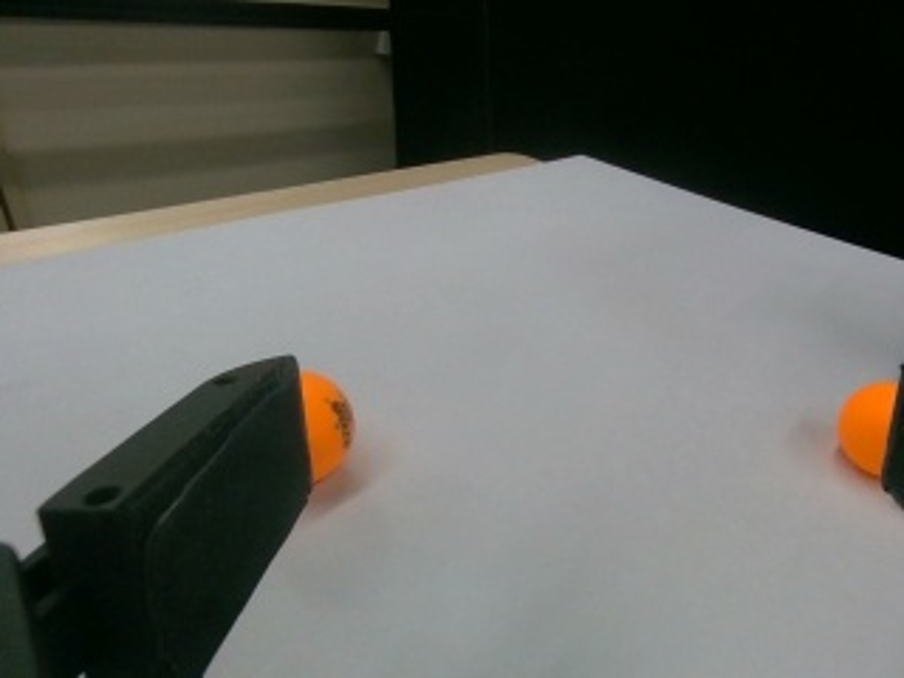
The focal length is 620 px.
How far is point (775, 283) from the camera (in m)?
0.429
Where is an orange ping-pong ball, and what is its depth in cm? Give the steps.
Location: (865, 422)
Edge pixels: (857, 467), (872, 386)
Apparent span = sqrt((872 - 857)^2 + (467 - 386)^2) = 82 px
True span: about 3.4 cm
Distance from the camera = focal length * true span / apparent span = 620 * 3.4 / 82 = 25.7 cm
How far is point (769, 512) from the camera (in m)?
0.236
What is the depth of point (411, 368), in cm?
29.1
